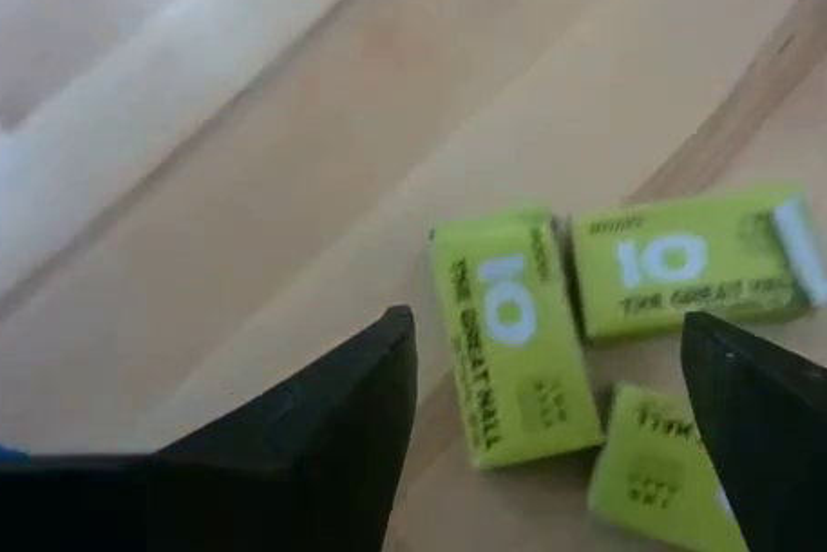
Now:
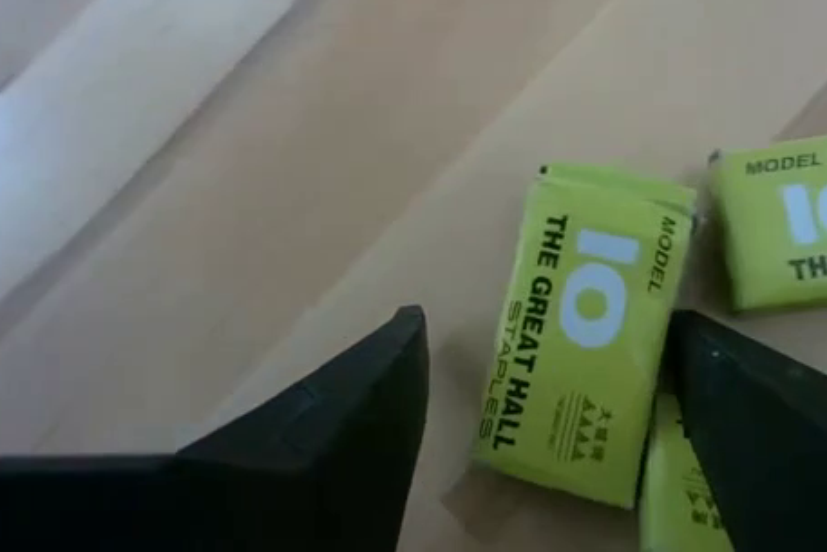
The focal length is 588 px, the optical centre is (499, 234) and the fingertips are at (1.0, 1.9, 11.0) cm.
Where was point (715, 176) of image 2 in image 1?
[571, 234]
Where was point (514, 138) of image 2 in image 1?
[430, 196]
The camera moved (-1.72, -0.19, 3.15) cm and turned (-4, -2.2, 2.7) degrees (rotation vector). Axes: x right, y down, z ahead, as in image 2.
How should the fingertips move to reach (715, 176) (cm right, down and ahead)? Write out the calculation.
In image 1: (571, 234)
Lens distortion: small
With the camera's turn undone = (571, 234) rotated by (4, 2.2, -2.7) degrees = (593, 189)
Shift in x = 593 - 715 = -122 px
Pixels from centre = 593 - 499 = 94 px
Depth = (focal length * move right - pixels from centre * move ahead) / shift = (588 * (-1.72) - 94 * 3.15) / (-122) = (-1011.36 - 296.1) / (-122) = -1307.46 / (-122) = 10.7 cm
Right of the camera = (x - centre x) * depth / focal length = (715 - 499) * 10.7 / 588 = 3.9 cm
Down from the camera = (y - centre y) * depth / focal length = (176 - 234) * 10.7 / 588 = -1.1 cm
Offset = (right, down, depth) - fingertips = (3.9, -1.1, 10.7) - (1.0, 1.9, 11.0) = (2.9, -3.0, -0.3) cm
Would closing now pinch that exact spot? no
